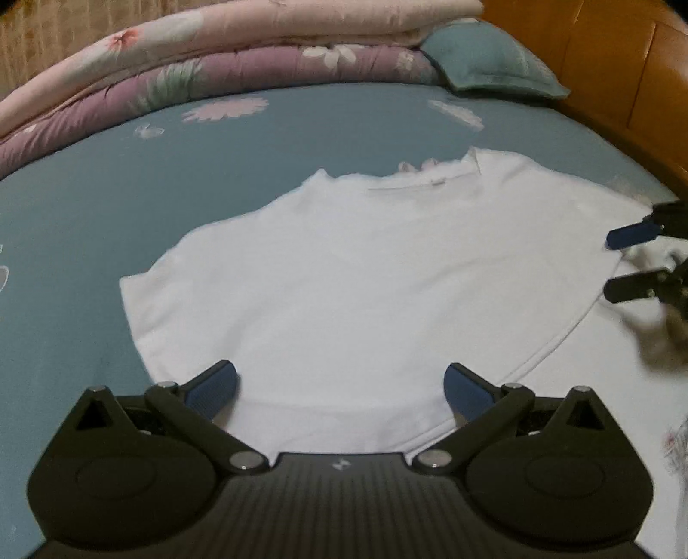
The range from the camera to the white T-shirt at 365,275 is 7.5 in.
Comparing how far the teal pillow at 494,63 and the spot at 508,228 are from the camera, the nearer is the spot at 508,228.
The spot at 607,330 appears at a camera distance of 6.5 in.
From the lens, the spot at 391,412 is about 5.3 in away.
